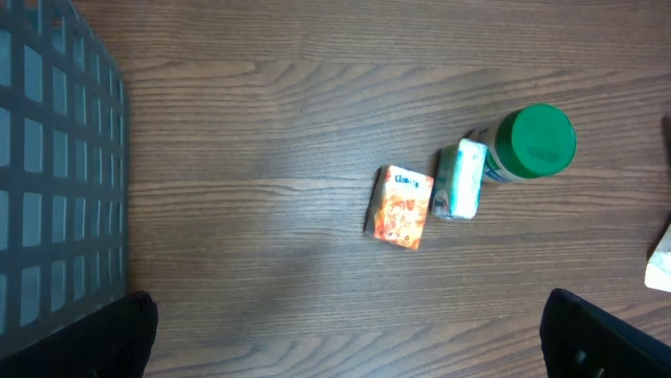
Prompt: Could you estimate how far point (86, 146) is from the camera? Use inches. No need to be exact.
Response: 9

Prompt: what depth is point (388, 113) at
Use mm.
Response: 370

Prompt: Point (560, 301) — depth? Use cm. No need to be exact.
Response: 9

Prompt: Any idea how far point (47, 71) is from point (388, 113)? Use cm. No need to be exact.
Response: 28

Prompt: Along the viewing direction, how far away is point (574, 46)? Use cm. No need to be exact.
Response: 41

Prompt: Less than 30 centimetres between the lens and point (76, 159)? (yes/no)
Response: Yes

